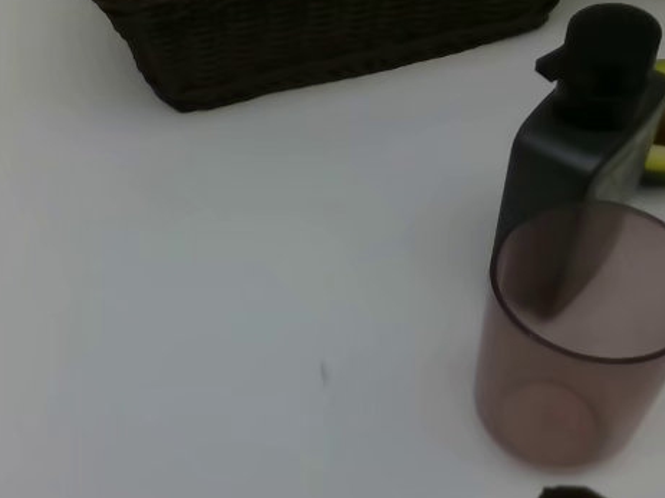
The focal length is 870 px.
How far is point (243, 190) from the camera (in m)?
0.47
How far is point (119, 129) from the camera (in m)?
0.50
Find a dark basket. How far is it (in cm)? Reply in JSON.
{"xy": [223, 30], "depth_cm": 46.3}
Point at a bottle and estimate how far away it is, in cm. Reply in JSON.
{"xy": [583, 142], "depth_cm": 33.9}
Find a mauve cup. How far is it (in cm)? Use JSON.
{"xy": [586, 325], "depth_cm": 36.3}
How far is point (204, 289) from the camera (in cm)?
43.0
